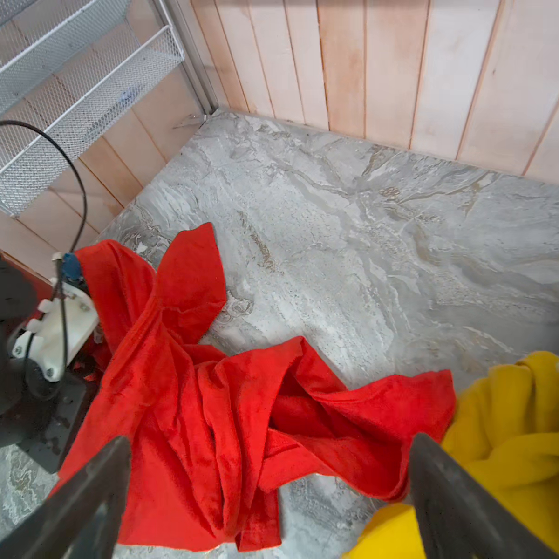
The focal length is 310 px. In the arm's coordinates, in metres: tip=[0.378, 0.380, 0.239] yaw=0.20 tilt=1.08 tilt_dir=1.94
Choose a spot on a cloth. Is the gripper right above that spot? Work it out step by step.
Cloth: pixel (238, 424)
Spot straight below the gripper: (336, 478)
Gap right in the picture: about -0.078 m
Gap up in the picture: about 0.039 m
Picture right, in the arm's axes = (cos(yaw), sin(yaw)) = (cos(0.20), sin(0.20)) = (0.980, 0.199)
Picture up, in the arm's axes = (-sin(yaw), cos(yaw)) = (-0.199, 0.980)
Move = gap right * picture right + gap up * picture up = -0.078 * (0.980, 0.199) + 0.039 * (-0.199, 0.980) = (-0.084, 0.023) m
Goal = tip + move = (0.378, 0.380) + (-0.084, 0.023) = (0.294, 0.403) m
Distance to move = sqrt((-0.084)^2 + 0.023^2) = 0.087 m
Lined up (within 0.02 m)? 0.087 >= 0.02, so no
